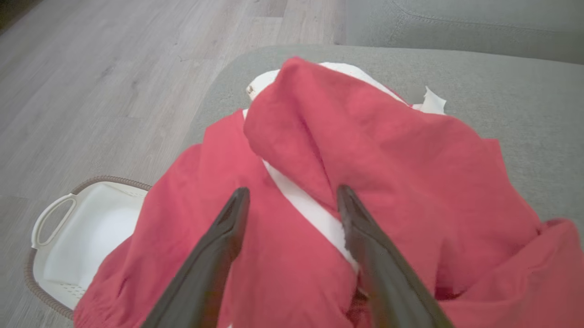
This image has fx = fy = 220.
Judging from the image, how far is point (159, 15) from the white basket at pixel (77, 236) (mm)?
Answer:
1088 mm
